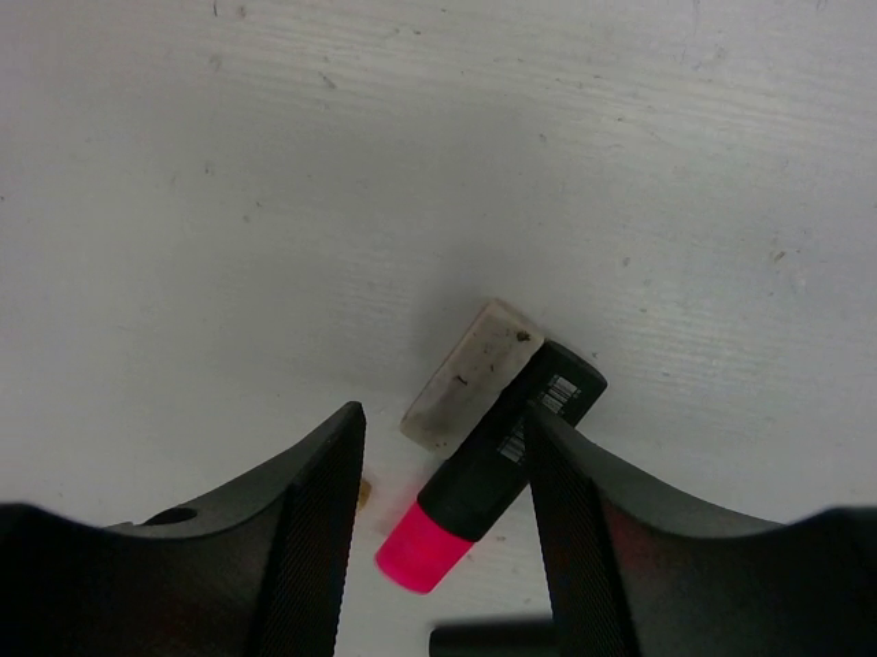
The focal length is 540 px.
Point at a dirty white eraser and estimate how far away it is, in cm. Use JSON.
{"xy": [473, 374], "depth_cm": 16.9}
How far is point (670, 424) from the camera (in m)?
0.178
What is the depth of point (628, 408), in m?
0.178
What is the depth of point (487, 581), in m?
0.209
